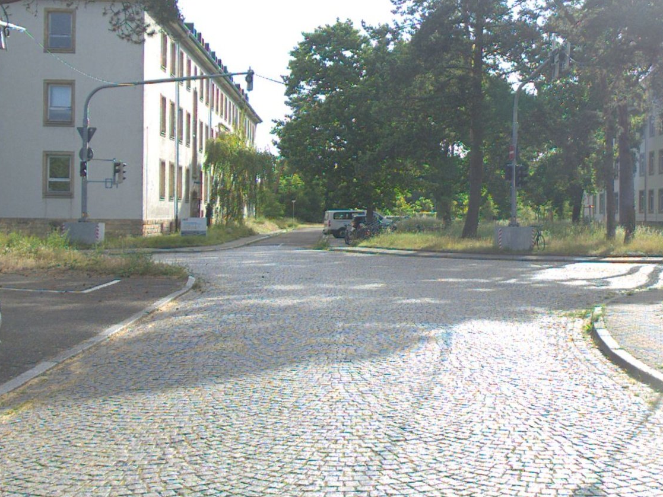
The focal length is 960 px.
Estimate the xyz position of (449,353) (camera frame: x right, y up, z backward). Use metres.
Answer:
(1.34, -1.14, -10.85)

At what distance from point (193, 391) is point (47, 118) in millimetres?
43752

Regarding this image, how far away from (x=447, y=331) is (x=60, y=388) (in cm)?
547

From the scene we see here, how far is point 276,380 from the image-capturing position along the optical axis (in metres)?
9.06

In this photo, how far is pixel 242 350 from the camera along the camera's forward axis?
11.2 m

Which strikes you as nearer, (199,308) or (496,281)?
(199,308)

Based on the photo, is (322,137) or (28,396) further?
(322,137)

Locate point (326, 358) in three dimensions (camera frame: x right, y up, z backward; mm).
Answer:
(-52, -1128, -10420)

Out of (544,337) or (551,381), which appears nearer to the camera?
(551,381)

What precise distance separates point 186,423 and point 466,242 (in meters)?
37.8

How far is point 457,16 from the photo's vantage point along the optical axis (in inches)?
1777

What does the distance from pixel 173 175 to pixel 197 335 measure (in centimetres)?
4686

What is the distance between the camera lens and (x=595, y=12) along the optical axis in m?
38.3

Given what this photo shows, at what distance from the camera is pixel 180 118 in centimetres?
6145

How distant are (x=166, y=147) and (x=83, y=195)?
15.9 m

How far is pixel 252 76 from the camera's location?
4029cm

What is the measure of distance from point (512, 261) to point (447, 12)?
14.0m

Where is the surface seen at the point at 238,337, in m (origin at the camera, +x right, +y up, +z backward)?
(-1.16, -1.07, -12.41)

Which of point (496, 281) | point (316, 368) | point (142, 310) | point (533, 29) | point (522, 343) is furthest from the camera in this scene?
point (533, 29)

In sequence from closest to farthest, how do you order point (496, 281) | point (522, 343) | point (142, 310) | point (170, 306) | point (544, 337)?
1. point (522, 343)
2. point (544, 337)
3. point (142, 310)
4. point (170, 306)
5. point (496, 281)

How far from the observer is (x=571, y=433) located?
7100 mm

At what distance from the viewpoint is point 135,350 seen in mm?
11767

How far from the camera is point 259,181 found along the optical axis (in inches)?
2822
